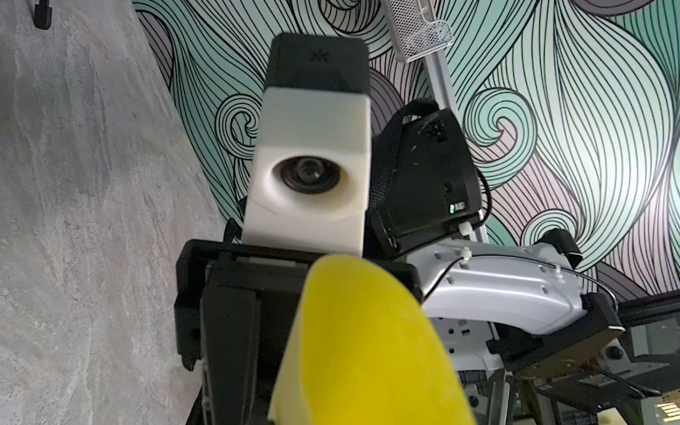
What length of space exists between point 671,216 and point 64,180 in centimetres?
93.9

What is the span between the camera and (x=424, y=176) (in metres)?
0.251

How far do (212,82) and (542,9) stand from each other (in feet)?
1.758

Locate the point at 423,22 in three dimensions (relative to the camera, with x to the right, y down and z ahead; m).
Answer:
(0.112, -0.248, 0.611)

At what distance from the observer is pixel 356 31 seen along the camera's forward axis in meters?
0.701

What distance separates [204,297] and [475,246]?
289mm

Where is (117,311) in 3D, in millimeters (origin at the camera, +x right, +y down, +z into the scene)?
(-225, 94, 407)

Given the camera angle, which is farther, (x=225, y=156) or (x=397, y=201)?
(x=225, y=156)

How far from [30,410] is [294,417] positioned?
31.8cm

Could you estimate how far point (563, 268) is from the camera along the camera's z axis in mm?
424

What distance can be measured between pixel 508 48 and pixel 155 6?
57.9 centimetres

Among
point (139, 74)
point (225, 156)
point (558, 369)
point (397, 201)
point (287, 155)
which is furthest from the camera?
point (225, 156)

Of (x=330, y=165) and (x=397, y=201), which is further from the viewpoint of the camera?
(x=397, y=201)

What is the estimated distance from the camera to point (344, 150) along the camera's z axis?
4.97 inches

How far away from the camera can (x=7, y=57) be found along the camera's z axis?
1.126 feet

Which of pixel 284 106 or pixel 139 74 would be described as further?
pixel 139 74

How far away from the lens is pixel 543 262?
0.419 metres

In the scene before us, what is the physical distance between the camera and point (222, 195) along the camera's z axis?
0.799 m

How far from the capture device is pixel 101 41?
0.499 metres

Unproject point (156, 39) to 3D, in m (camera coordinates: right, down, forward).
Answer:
(-0.317, -0.278, 0.689)

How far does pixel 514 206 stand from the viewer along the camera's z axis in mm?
818

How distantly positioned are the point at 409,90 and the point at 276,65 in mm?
639

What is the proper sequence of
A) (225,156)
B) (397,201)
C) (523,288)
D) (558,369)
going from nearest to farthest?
(397,201)
(523,288)
(558,369)
(225,156)
